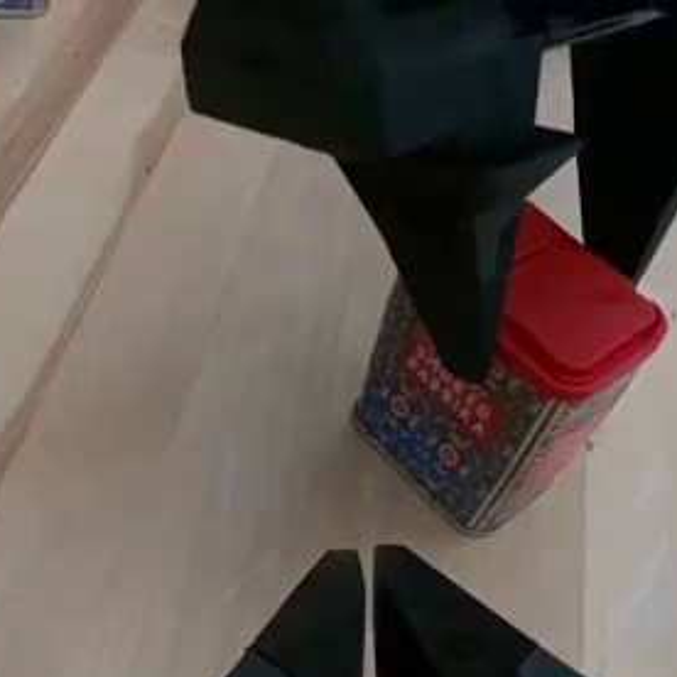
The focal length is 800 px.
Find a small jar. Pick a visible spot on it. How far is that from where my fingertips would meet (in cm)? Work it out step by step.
Where the fingertips would meet: pixel (359, 579), depth ≈ 10.9 cm
Small jar: pixel (479, 440), depth ≈ 22.2 cm
Ahead = object depth − fingertip depth = 22.2 − 10.9 = 11.3 cm
Right of the fingertips ≈ 4.4 cm
Down from the fingertips ≈ -1.9 cm
Total distance = √(ahead² + right² + down²) = √(11.3² + 4.4² + (-1.9)²) = 12.3 cm
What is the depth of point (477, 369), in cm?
19.9
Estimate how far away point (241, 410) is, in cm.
27.5
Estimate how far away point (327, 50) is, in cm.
11.4
